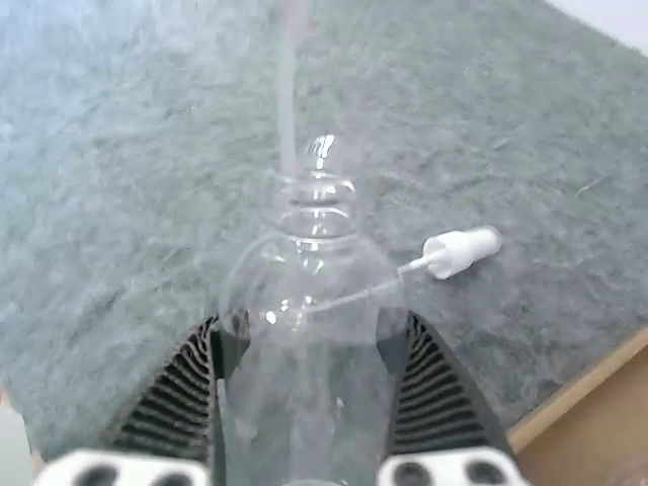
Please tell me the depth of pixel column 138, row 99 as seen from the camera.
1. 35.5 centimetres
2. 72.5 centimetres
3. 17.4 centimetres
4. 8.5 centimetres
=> 1
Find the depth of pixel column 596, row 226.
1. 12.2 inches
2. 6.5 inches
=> 1
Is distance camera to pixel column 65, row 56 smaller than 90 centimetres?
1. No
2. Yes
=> 2
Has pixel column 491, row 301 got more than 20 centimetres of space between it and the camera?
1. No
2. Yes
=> 2
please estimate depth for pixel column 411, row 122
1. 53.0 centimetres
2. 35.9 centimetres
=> 2
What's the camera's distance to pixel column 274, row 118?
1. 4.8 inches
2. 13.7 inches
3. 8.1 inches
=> 2
